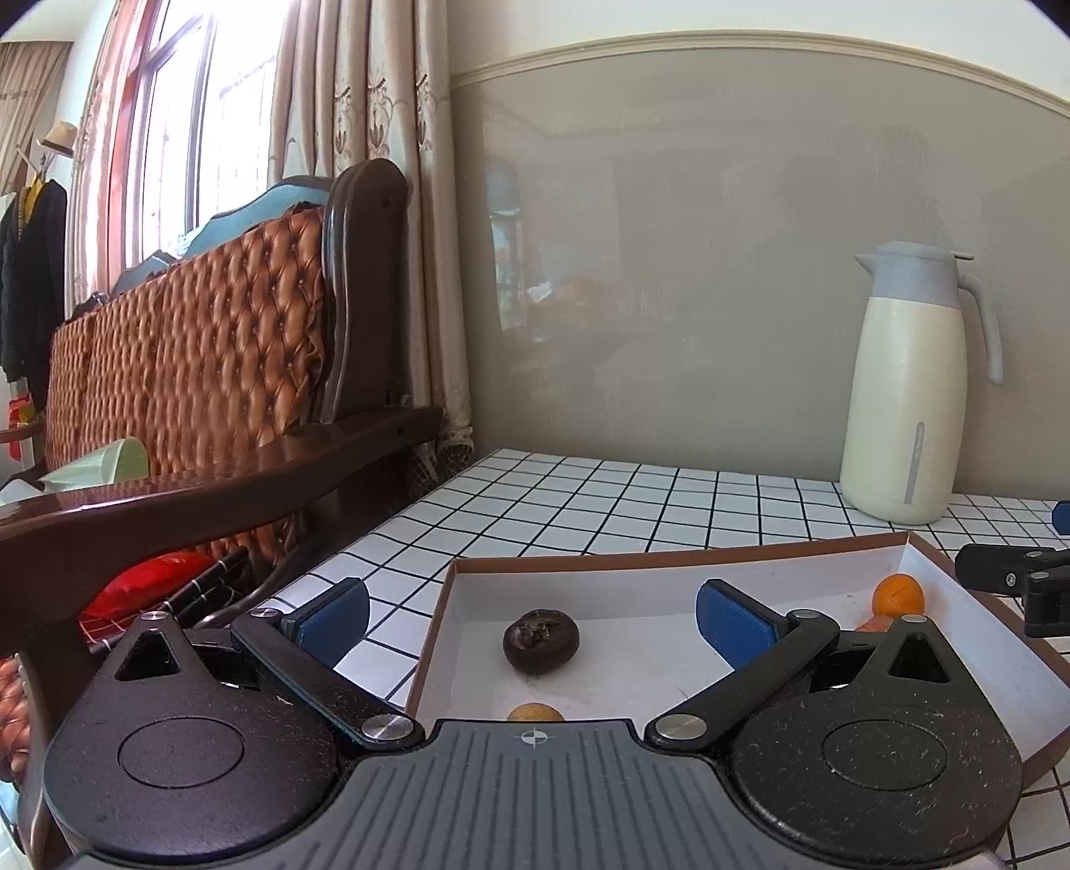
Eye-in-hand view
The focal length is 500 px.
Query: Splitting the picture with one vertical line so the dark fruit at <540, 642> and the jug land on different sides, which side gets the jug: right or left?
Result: right
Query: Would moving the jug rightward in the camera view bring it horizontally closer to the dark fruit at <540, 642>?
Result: no
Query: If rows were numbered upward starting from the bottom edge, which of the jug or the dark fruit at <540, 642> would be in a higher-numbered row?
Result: the jug
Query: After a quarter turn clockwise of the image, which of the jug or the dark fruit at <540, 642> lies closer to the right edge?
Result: the jug
